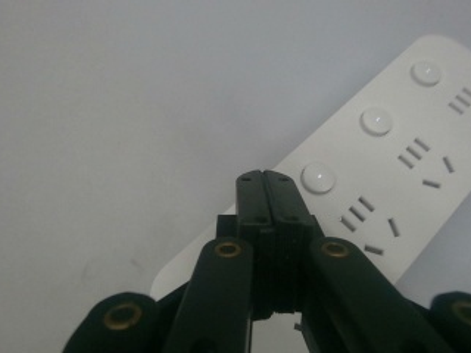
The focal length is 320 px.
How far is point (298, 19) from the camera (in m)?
0.214
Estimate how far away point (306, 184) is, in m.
0.136
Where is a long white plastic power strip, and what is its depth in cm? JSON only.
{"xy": [387, 169], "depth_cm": 14.0}
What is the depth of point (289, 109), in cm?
18.8
